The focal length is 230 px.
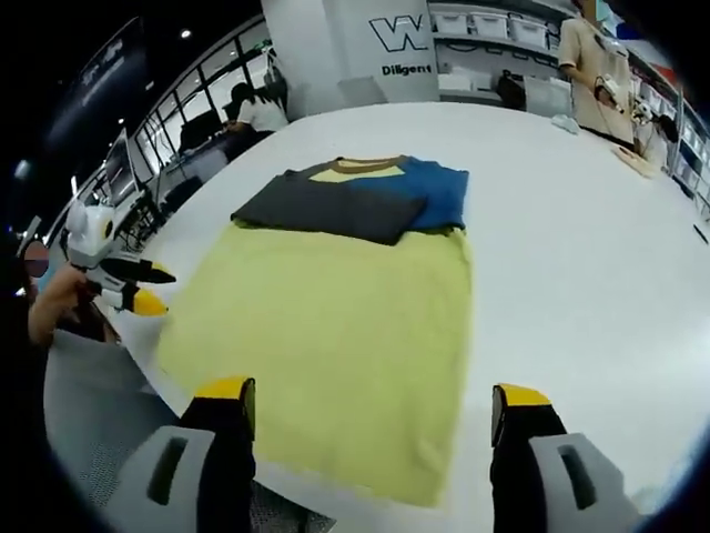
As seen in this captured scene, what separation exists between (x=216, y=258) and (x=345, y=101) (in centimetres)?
189.0

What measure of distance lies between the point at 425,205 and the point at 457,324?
149mm

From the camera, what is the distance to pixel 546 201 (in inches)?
9.51

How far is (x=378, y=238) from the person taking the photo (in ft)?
0.778

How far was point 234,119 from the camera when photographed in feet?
4.825

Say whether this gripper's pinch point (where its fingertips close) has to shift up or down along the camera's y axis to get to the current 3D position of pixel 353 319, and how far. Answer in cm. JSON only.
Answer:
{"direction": "up", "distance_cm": 2.3}

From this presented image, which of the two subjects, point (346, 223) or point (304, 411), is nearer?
point (304, 411)

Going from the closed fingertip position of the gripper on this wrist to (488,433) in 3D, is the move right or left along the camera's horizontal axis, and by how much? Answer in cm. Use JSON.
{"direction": "right", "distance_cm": 6.6}

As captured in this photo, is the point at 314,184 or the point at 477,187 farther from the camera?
the point at 314,184

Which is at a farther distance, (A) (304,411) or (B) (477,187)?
(B) (477,187)

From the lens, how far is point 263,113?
1.486 m

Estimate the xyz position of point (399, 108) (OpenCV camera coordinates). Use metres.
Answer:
(0.121, -0.654, 0.721)

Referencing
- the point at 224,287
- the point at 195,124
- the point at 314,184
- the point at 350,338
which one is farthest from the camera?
the point at 195,124

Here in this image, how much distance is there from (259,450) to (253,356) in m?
0.082

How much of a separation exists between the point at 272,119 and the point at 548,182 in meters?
2.109

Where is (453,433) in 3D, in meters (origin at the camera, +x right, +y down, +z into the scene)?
(0.054, 0.098, 0.118)

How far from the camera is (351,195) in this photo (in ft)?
0.989

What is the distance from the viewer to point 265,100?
1437 millimetres

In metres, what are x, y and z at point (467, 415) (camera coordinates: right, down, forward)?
(0.064, 0.089, 0.124)

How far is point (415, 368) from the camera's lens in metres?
0.153

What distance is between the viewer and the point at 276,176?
1.350ft

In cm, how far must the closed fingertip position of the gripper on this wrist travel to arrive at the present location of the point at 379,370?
3.0

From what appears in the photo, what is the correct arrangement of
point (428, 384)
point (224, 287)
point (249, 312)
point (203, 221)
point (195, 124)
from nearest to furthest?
point (428, 384)
point (249, 312)
point (224, 287)
point (203, 221)
point (195, 124)

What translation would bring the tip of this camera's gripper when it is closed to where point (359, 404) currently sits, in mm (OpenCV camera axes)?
(-17, 30, 16)

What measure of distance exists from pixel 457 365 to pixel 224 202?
52.1cm

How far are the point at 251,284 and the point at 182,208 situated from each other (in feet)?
1.869

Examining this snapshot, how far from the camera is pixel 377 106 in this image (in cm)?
81.8
